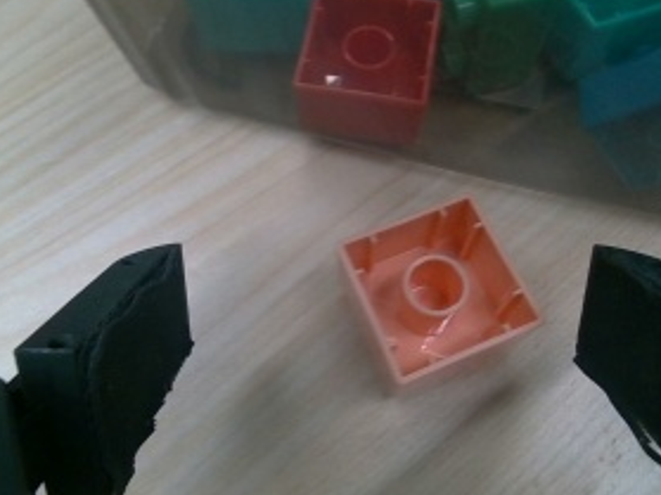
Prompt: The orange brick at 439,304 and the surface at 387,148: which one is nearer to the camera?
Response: It's the orange brick at 439,304.

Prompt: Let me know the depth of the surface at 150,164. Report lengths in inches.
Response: Depth: 5.8 in.

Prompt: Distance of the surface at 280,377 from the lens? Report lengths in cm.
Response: It's roughly 12.0 cm from the lens.

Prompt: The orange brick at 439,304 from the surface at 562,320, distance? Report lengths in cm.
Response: ~3.5 cm

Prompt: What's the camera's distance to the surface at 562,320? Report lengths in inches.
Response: Roughly 4.8 in from the viewpoint.

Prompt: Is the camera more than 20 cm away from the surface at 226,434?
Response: No.

